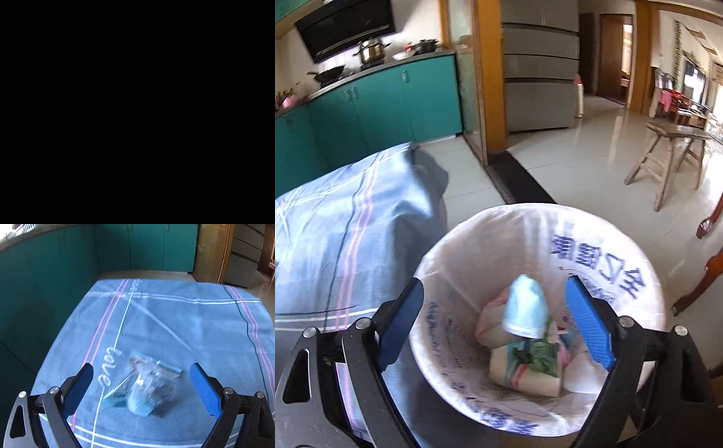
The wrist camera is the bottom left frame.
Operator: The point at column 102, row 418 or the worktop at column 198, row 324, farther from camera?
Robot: the worktop at column 198, row 324
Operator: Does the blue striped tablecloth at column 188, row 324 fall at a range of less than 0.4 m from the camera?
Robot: yes
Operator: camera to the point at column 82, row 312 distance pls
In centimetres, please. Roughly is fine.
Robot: approx. 28 cm
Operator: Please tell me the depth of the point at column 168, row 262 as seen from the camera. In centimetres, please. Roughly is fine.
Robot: approx. 143 cm
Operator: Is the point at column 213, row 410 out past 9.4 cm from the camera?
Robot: no
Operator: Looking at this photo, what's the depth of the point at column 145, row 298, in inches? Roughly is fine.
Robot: approx. 12 in
